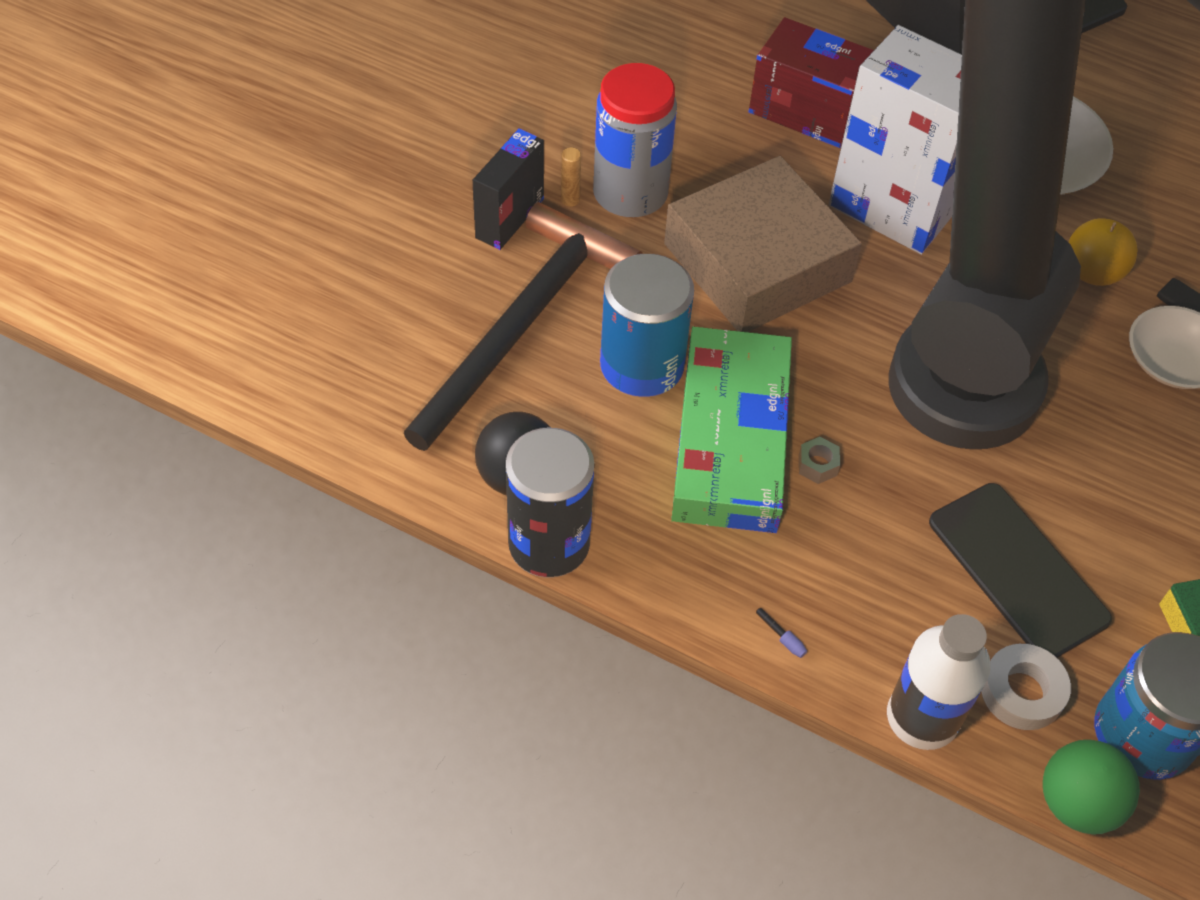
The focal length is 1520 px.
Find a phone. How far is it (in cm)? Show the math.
Pixel: (1020, 570)
Edge pixels: (957, 499), (1081, 643)
Apparent size = √((1081 − 957)² + (643 − 499)²) = 190 px
True size ≈ 15.2 cm
Depth = focal length × true size ÷ apparent size = 1520 × 15.2 ÷ 190 = 121.6 cm
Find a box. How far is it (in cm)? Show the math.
Pixel: (807, 80)
Edge pixels: (789, 127), (825, 32)
Apparent size = √((825 − 789)² + (127 − 32)²) = 102 px
True size ≈ 9.5 cm
Depth = focal length × true size ÷ apparent size = 1520 × 9.5 ÷ 102 = 141.6 cm
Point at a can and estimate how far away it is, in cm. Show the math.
Pixel: (645, 324)
Edge pixels: (641, 396), (651, 254)
Apparent size = √((651 − 641)² + (396 − 254)²) = 142 px
True size ≈ 12.5 cm
Depth = focal length × true size ÷ apparent size = 1520 × 12.5 ÷ 142 = 133.8 cm
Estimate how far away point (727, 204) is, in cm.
137.9
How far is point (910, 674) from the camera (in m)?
1.091
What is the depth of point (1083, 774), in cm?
107.2
